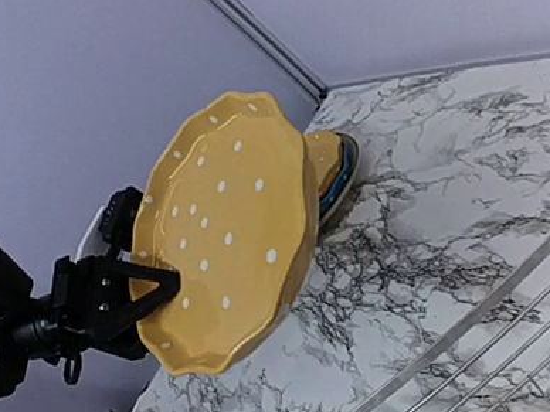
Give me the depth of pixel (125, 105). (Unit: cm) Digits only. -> 77.9
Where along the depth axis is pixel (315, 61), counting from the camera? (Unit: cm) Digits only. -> 89.1
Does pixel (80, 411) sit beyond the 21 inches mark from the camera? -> yes
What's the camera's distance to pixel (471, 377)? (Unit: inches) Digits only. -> 14.6
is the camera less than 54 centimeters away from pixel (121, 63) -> no
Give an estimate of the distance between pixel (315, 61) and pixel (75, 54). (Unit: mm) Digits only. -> 433
